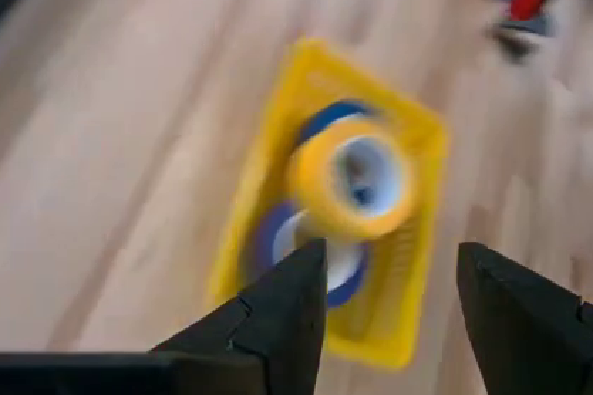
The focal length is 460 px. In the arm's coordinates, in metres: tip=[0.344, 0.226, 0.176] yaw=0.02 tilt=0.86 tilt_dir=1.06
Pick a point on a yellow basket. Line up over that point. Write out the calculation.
Yellow basket: at (371, 326)
Going straight down, the gripper lands at: (213, 323)
Gap right in the image ≈ 0.081 m
Gap up in the image ≈ -0.001 m
Image right, in the arm's axes = (cos(yaw), sin(yaw)) = (cos(0.02), sin(0.02)) = (1.000, 0.020)
Image up, in the arm's axes = (-sin(yaw), cos(yaw)) = (-0.020, 1.000)
Move = gap right × image right + gap up × image up = 0.081 × (1.000, 0.020) + (-0.001) × (-0.020, 1.000) = (0.081, 0.001) m
Target = tip + move = (0.344, 0.226) + (0.081, 0.001) = (0.425, 0.227) m
Length of the move = √(0.081² + 0.001²) = 0.081 m
Lined up before moving (within 0.02 m)? 0.081 ≥ 0.02, so no
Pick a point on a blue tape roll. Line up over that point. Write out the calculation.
Blue tape roll: at (346, 108)
Going straight down, the gripper lands at: (213, 323)
Gap right in the image ≈ 0.048 m
Gap up in the image ≈ 0.117 m
Image right, in the arm's axes = (cos(yaw), sin(yaw)) = (cos(0.02), sin(0.02)) = (1.000, 0.020)
Image up, in the arm's axes = (-sin(yaw), cos(yaw)) = (-0.020, 1.000)
Move = gap right × image right + gap up × image up = 0.048 × (1.000, 0.020) + 0.117 × (-0.020, 1.000) = (0.046, 0.118) m
Target = tip + move = (0.344, 0.226) + (0.046, 0.118) = (0.390, 0.344) m
Length of the move = √(0.046² + 0.118²) = 0.127 m
Lined up before moving (within 0.02 m)? 0.127 ≥ 0.02, so no
